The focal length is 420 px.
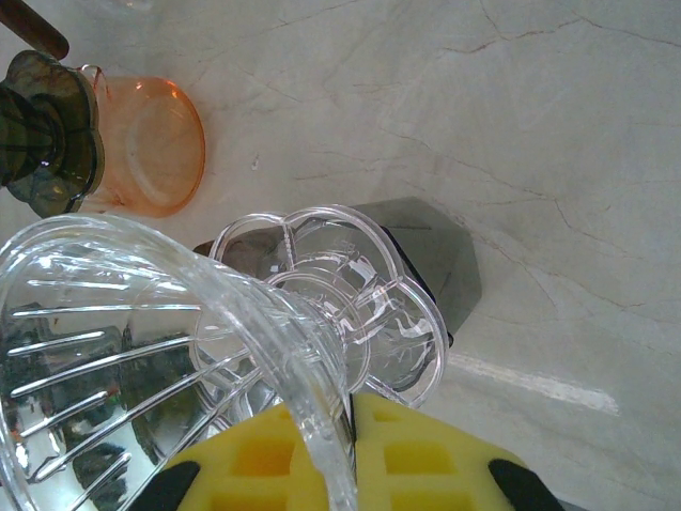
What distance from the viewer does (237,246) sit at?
21.3 cm

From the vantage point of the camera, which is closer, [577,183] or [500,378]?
[577,183]

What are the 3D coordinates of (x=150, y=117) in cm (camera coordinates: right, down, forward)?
(-14.9, -10.8, 32.5)

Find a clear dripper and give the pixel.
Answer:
(320, 309)

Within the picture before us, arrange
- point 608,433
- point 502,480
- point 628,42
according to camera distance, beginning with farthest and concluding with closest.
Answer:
point 608,433
point 628,42
point 502,480

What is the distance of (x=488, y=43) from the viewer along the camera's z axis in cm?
22.0

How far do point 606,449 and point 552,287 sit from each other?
91 mm

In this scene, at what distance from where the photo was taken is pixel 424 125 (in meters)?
0.24

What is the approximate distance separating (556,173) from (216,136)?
226 mm

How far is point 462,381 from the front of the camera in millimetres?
251

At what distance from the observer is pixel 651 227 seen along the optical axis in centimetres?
20.0

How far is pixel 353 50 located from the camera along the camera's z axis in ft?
0.83

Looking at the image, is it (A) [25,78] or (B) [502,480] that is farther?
(A) [25,78]

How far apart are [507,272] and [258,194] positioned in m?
0.17

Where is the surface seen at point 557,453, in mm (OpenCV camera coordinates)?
(121, 110, 232)

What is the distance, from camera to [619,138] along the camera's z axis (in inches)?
7.90

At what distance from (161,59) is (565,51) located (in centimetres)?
27.7

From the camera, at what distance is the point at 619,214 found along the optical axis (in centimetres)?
20.5
